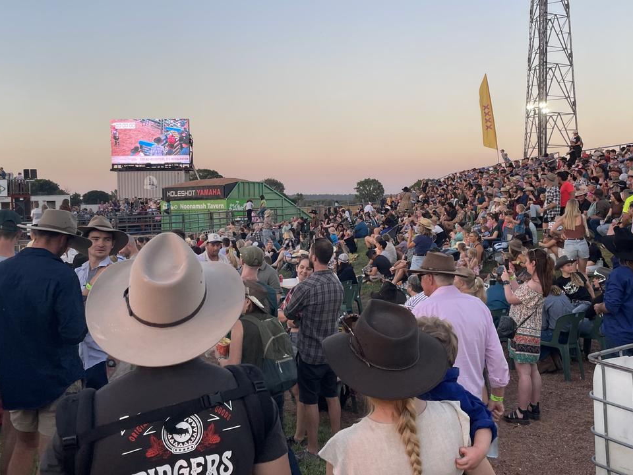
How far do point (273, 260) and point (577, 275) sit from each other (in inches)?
363

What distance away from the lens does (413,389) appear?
1.89 metres

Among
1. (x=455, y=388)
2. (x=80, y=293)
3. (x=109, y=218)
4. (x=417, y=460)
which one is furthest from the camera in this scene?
(x=109, y=218)

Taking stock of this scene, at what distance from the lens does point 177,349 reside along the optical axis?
1.66 meters

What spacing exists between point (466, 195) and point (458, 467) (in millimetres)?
19797

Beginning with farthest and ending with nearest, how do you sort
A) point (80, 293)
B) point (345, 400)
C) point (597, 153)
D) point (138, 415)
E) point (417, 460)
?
point (597, 153) > point (345, 400) > point (80, 293) > point (417, 460) > point (138, 415)

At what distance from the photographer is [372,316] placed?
6.68ft

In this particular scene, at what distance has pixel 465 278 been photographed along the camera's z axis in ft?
15.6

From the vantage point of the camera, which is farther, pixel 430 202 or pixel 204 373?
pixel 430 202

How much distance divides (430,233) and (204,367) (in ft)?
35.9

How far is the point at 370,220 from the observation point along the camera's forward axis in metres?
23.6

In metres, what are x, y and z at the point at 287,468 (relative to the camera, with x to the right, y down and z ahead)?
(-0.09, 0.74, 1.80)

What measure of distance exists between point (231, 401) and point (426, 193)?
89.8 feet

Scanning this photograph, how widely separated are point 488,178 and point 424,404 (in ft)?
77.7

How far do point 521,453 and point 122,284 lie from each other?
13.2 ft

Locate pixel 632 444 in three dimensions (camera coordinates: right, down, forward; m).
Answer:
(1.57, 1.03, 2.79)

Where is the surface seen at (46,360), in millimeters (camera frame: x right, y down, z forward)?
(-1565, 713, 3267)

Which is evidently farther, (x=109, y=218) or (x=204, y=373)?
(x=109, y=218)

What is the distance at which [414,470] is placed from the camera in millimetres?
1875

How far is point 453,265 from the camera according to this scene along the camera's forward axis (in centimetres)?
390

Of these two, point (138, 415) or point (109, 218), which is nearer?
point (138, 415)

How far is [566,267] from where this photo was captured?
6.88m

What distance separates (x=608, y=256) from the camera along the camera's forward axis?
39.9 ft
